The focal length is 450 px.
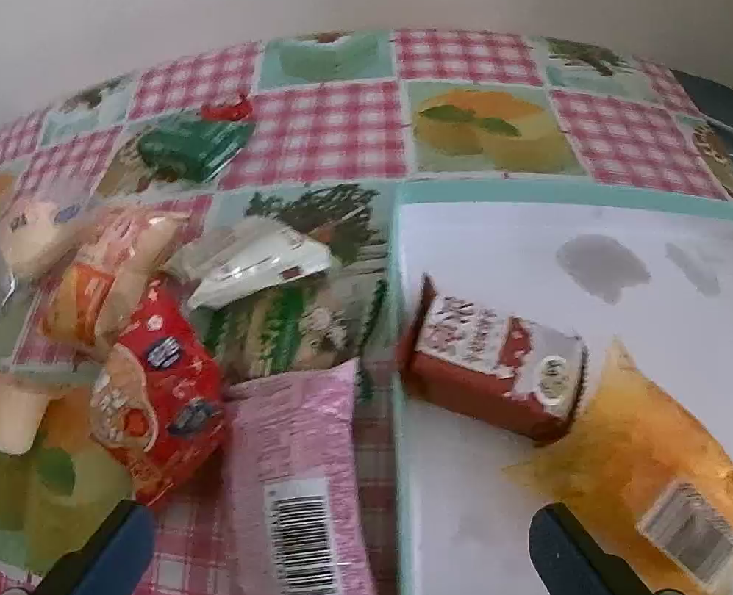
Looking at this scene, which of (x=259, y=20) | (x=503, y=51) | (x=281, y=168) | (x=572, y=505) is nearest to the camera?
(x=572, y=505)

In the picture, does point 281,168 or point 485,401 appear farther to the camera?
point 281,168

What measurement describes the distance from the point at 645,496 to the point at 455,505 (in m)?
0.074

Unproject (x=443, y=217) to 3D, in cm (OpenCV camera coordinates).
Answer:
(4.1, -4.4, 23.9)

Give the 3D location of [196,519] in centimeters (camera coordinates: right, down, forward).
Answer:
(-7.2, 9.2, 16.4)

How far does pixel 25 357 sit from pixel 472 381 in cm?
26.0

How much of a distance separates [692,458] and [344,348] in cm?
14.3

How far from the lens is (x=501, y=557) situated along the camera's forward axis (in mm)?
146

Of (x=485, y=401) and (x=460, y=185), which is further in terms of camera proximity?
(x=460, y=185)

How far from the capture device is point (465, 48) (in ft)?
1.187

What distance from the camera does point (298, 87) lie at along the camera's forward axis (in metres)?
0.352

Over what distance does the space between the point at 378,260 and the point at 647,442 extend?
0.518ft

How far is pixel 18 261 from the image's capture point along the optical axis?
0.230 metres

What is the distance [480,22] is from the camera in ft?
1.310

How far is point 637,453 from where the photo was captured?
0.123 m

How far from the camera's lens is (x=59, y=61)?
0.405 m

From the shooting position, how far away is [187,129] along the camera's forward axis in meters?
0.296

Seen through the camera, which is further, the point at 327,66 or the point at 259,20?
the point at 259,20

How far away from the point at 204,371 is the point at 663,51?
56.5 cm

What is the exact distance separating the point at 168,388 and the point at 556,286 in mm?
187

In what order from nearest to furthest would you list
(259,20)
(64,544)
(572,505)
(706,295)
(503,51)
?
1. (572,505)
2. (64,544)
3. (706,295)
4. (503,51)
5. (259,20)

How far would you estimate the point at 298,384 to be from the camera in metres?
0.158

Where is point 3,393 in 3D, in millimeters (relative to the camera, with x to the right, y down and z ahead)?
(-186, 41, 173)
